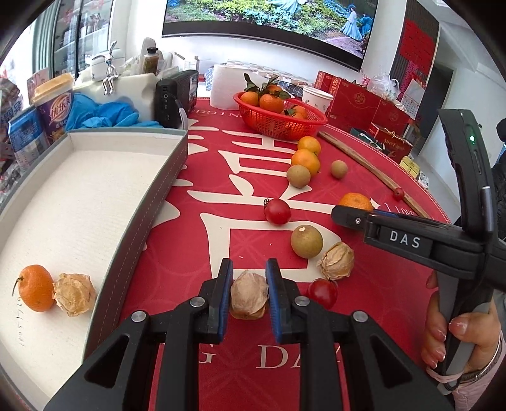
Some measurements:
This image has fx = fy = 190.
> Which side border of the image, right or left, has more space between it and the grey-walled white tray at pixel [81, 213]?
right
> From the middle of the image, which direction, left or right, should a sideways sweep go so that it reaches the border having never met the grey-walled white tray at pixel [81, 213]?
right
